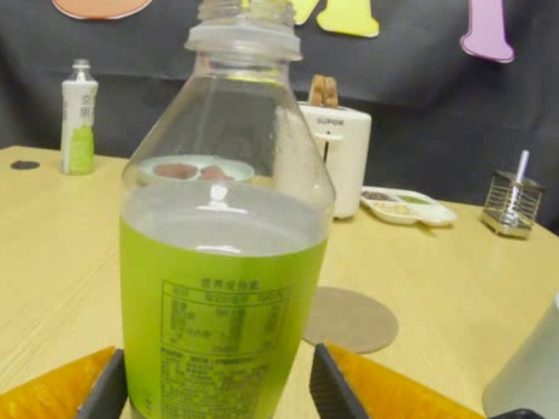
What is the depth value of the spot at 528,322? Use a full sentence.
By my estimate, the spot at 528,322 is 29.9 centimetres from the camera.
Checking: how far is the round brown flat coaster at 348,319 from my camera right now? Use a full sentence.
Looking through the camera, the round brown flat coaster at 348,319 is about 28.4 centimetres away.
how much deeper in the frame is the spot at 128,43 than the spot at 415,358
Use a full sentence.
The distance from the camera to the spot at 128,43 exceeds that to the spot at 415,358 by 44.9 centimetres.
